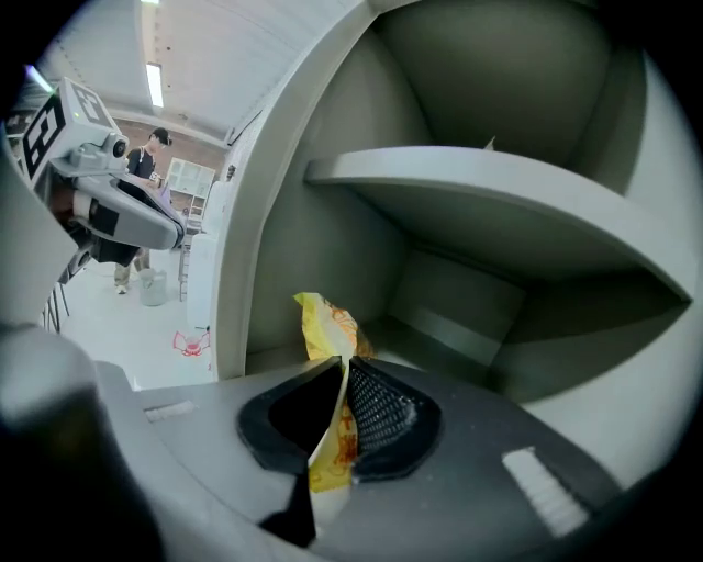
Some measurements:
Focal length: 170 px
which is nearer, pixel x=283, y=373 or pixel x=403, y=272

Should be pixel x=283, y=373.

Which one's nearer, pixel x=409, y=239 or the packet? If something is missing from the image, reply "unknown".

The packet, by the look of it.

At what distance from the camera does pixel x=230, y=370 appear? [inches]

That's 4.5 in.

